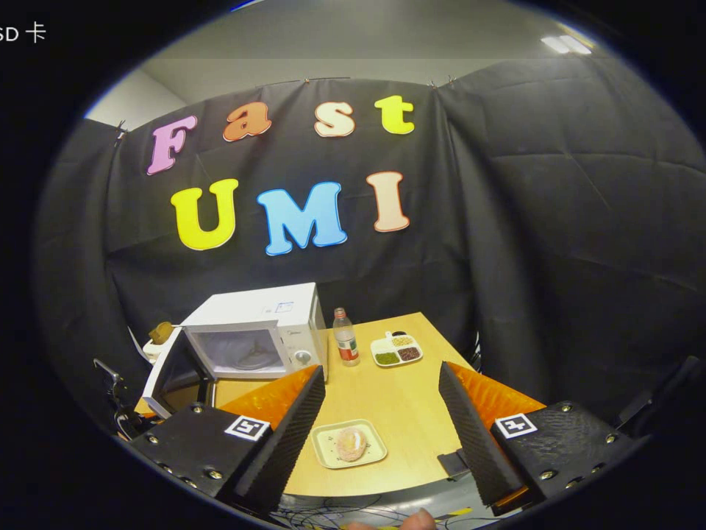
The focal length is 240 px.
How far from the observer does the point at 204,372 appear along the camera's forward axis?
545mm

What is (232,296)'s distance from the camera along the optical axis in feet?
2.417

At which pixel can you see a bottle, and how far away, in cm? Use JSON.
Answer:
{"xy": [347, 346], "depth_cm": 64.0}

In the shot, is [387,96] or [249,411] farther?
[387,96]

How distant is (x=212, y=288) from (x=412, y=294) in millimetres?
880

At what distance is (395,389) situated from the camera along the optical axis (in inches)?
21.08

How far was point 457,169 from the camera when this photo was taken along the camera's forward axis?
0.898m

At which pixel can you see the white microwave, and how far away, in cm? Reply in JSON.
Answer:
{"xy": [254, 324], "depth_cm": 54.2}

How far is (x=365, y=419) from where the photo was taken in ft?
1.428

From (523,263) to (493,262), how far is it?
126 mm

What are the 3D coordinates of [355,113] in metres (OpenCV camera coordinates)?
(-0.014, -0.773, 0.858)

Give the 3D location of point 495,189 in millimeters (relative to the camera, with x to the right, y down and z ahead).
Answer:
(519, -326, 718)

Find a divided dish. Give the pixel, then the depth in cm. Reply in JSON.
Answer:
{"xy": [396, 349], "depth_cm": 69.4}

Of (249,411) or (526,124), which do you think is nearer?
(249,411)

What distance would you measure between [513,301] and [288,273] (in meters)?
0.872

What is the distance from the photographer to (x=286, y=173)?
33.68 inches

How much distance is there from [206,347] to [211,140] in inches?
35.97

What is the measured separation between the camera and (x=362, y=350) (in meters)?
0.736

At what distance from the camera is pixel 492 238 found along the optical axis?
2.501 ft

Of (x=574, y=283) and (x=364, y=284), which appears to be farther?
(x=364, y=284)

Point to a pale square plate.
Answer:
[328,457]
